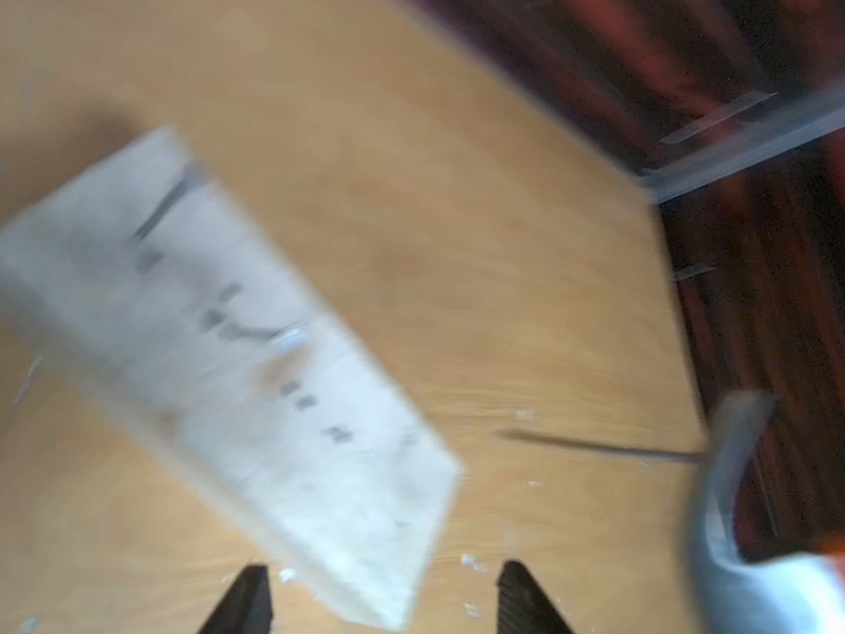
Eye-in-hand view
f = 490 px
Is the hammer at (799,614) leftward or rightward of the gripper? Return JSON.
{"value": "right"}

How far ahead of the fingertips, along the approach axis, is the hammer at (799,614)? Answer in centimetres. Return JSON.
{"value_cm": 2}

